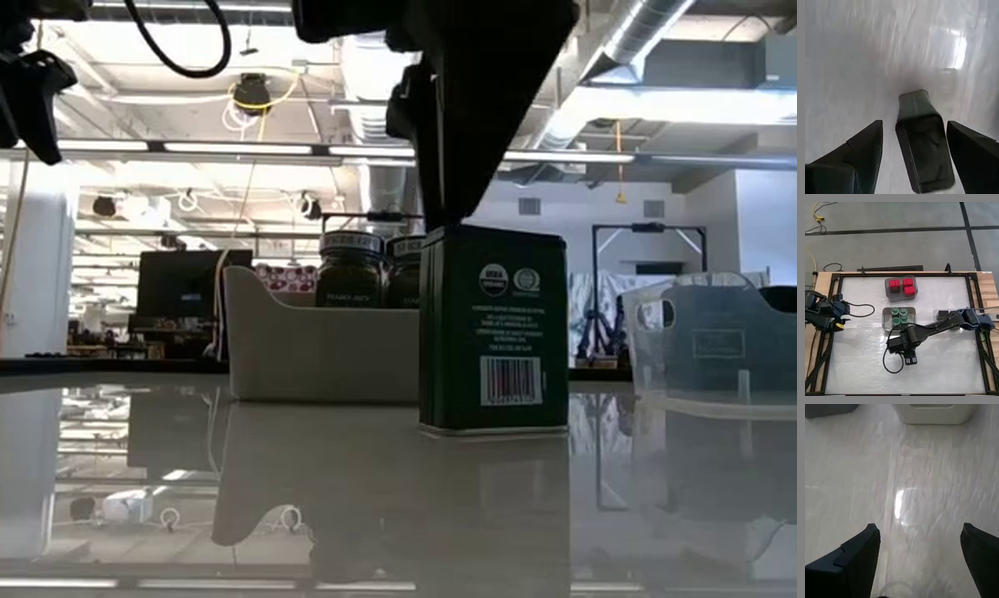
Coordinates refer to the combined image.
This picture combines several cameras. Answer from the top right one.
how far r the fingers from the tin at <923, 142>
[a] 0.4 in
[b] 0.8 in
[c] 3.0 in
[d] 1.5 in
a
